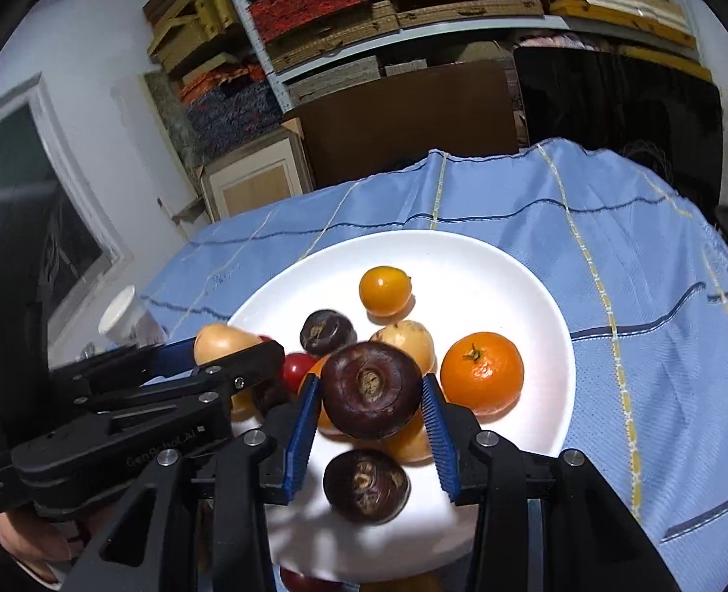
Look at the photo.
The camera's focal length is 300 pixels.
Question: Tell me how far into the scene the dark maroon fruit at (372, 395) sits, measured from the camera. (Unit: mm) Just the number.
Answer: 110

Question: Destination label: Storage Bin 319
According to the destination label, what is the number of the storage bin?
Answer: Bin 319

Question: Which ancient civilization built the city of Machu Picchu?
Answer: The Inca civilization

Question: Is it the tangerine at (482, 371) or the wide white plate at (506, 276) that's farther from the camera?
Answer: wide white plate

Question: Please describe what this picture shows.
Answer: A black gripper with blue pads holds a dark, round, glossy item above a white plate of assorted fruit and vegetables on a blue cloth.

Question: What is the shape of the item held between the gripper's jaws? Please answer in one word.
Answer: Round

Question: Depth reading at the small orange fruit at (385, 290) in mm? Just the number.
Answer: 208

